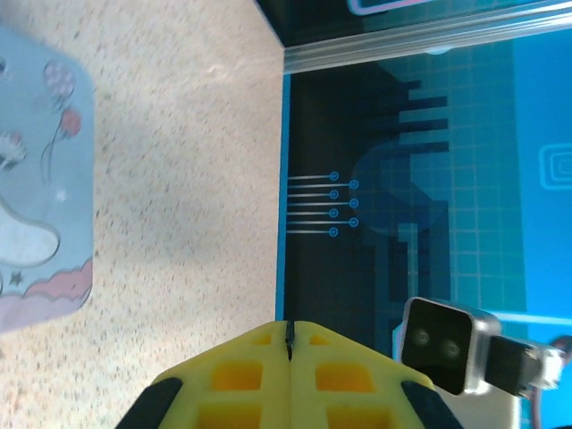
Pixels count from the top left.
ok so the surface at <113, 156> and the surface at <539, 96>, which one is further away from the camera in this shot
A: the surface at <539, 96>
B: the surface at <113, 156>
A
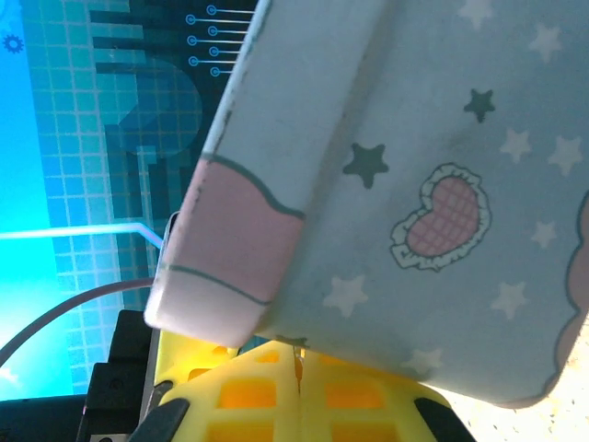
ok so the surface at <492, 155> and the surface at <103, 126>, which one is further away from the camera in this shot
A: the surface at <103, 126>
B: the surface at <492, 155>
A
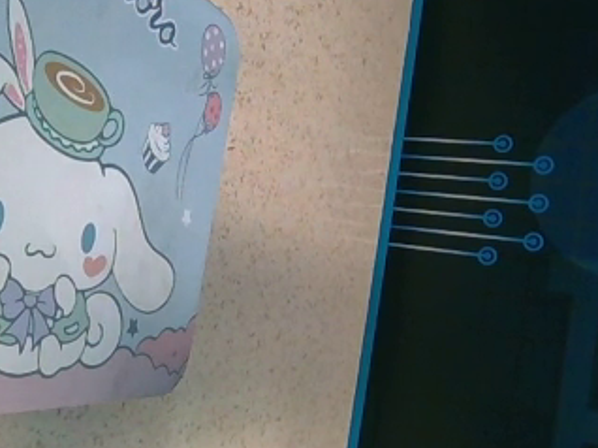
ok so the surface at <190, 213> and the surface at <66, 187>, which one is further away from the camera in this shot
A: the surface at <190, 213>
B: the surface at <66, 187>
A
